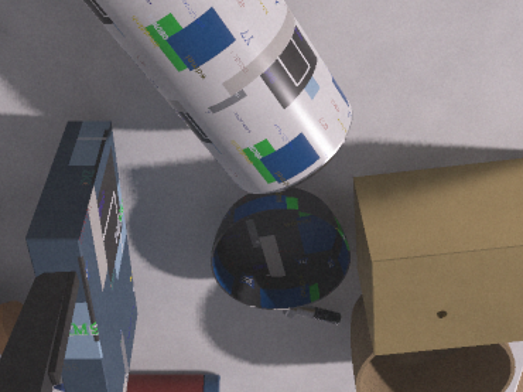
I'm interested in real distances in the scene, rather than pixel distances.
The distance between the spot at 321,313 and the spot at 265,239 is 7.1 cm.
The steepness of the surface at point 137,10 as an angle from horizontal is 15°.
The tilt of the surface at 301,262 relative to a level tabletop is 1°.
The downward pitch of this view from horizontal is 52°.
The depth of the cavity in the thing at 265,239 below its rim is 2.3 cm.
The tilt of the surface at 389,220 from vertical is 0°.
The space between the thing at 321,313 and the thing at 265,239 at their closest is 1.5 cm.
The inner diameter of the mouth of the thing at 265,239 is 7.7 cm.
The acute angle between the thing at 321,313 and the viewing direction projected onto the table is 66°.
